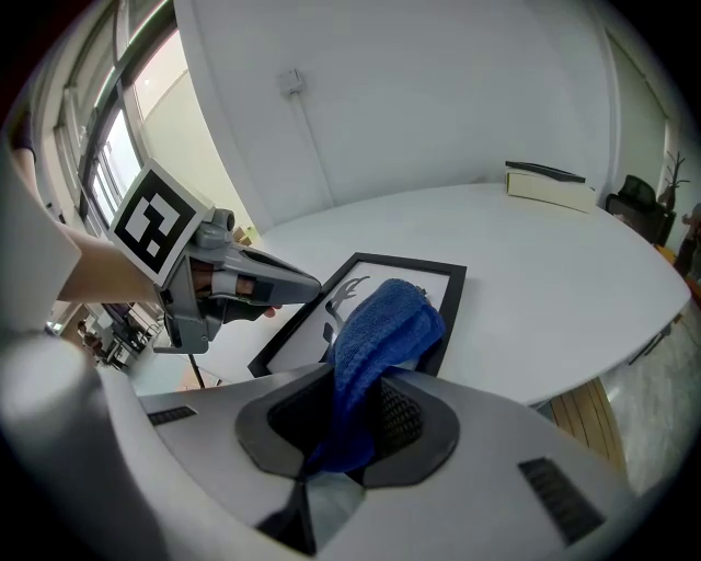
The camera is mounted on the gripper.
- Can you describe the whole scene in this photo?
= A gripper in the foreground holds a blue cloth over a black-framed picture on a white table. To the left, a person's hand works a second grey gripper that carries a black-and-white square marker. Behind the table is a plain white wall, with windows on the left and a pale box with a dark item on top toward the right.
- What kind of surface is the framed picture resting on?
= It is resting on a smooth white tabletop with a rounded edge.
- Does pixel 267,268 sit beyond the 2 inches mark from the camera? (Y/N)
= Y.
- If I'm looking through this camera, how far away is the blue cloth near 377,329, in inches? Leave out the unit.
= 3.8
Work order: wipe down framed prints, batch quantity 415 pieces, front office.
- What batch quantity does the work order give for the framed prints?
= 415 pieces
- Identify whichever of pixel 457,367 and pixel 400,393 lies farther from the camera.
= pixel 457,367
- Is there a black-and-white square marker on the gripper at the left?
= Yes, there is.
